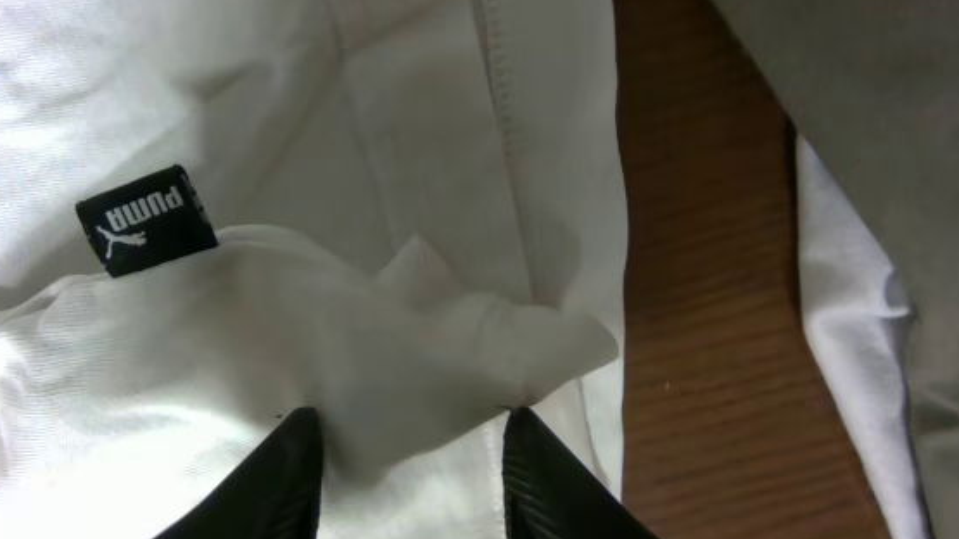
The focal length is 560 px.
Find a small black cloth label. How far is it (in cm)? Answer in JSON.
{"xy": [147, 225], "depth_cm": 10.6}
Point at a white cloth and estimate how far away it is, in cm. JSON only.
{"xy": [857, 308], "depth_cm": 11.3}
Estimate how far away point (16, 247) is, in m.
0.110
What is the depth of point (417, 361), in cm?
11.4
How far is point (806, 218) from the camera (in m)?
0.114
